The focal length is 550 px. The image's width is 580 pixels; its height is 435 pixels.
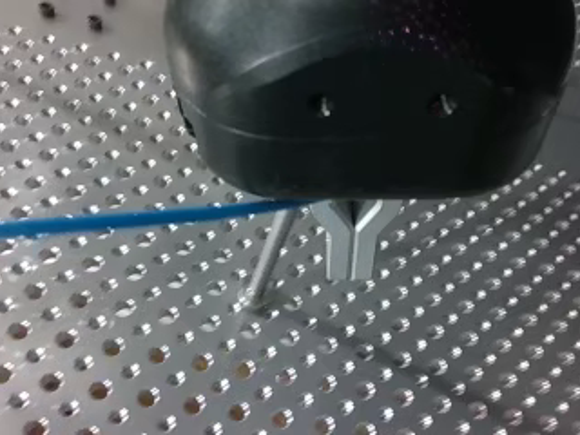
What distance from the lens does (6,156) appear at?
28.7 centimetres

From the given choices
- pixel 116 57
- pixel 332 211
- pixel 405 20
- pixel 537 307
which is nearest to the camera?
pixel 405 20

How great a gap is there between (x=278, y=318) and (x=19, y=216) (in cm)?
13.3

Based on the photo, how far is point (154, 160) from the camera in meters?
0.311

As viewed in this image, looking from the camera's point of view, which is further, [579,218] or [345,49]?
[579,218]

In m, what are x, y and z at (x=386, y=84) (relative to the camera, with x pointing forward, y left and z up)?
(0.074, -0.013, 0.018)

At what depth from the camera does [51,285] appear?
25.4 cm

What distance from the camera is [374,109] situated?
78mm

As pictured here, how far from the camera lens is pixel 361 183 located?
89 mm

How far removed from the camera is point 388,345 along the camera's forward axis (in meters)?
0.276

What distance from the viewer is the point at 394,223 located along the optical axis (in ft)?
1.074

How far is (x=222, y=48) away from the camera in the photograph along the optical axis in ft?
0.253

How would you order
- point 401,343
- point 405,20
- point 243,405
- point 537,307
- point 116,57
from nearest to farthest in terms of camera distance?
point 405,20 < point 243,405 < point 401,343 < point 537,307 < point 116,57

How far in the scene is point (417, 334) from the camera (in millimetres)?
283

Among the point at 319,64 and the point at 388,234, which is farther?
the point at 388,234

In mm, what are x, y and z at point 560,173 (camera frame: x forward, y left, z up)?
(394, -195, 32)

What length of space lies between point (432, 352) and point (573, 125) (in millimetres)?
261

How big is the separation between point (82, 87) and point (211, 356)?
0.183 metres

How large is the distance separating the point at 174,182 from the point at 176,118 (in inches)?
1.96

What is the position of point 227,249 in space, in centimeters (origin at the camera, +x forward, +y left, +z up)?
(28.9, 3.3, -1.7)

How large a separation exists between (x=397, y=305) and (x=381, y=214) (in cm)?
16.3

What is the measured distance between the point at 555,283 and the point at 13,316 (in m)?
0.290

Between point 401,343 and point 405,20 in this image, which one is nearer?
point 405,20
